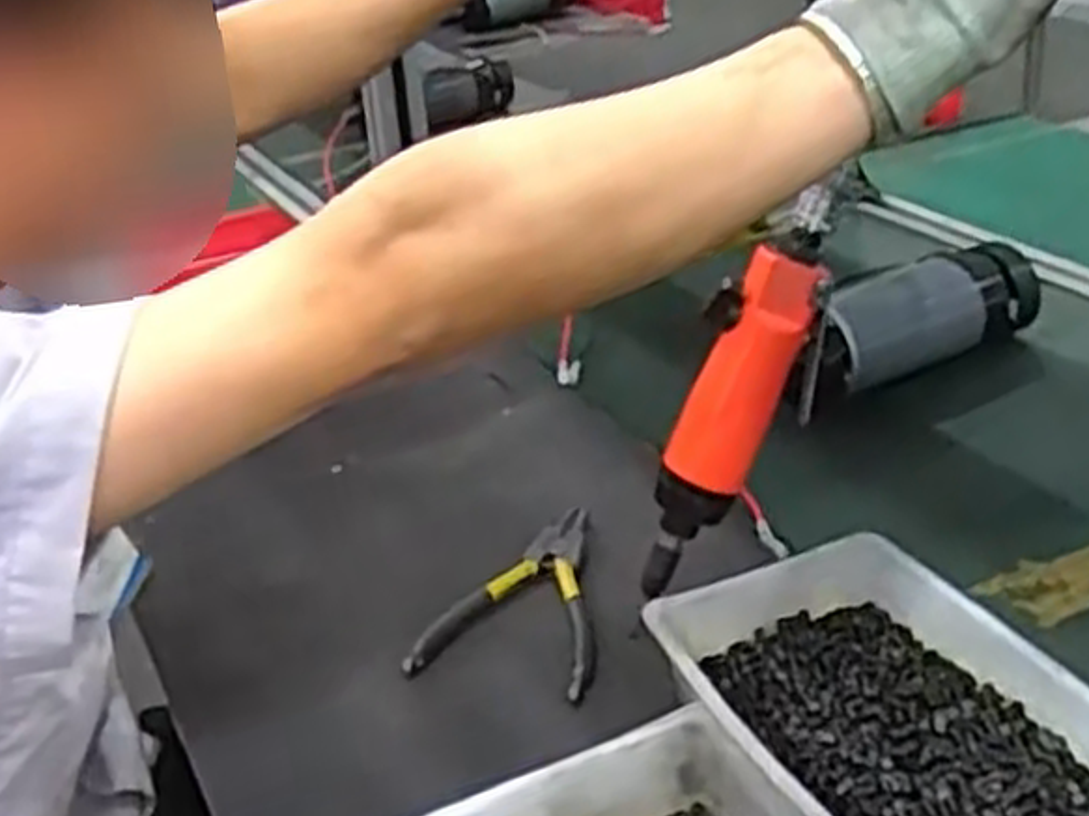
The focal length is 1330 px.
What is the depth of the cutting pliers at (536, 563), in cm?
73.8
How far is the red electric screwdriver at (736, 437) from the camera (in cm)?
66.5
